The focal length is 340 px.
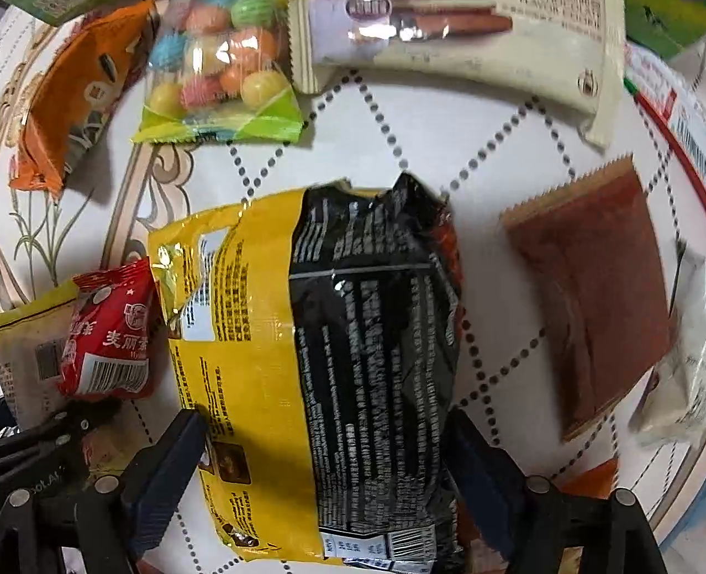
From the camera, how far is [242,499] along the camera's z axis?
0.101 m

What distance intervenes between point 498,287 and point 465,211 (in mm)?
35

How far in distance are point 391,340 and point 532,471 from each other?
12.8cm

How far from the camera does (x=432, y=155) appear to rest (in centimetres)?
14.2

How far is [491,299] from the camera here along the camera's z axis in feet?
0.459

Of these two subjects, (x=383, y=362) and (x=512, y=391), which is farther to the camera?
(x=512, y=391)

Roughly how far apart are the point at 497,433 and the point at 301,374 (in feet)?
0.360

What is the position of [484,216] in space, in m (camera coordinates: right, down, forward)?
(0.057, -0.031, 0.139)

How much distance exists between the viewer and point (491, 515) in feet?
0.216

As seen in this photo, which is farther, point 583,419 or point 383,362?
point 583,419

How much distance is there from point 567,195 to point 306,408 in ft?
0.469

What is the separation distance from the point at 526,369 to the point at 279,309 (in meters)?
0.116

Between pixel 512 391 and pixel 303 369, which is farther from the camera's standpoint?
pixel 512 391

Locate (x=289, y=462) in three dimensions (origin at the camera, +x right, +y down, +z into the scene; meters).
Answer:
(-0.019, 0.054, 0.094)

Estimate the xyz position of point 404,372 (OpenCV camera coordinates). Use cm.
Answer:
(1.3, 2.2, 8.6)

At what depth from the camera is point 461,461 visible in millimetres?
87

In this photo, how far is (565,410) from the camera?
137 mm

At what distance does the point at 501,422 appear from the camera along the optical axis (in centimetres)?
14.2

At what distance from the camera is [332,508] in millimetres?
93

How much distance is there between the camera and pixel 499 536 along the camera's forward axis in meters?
0.059

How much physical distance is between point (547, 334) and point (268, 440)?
126 mm
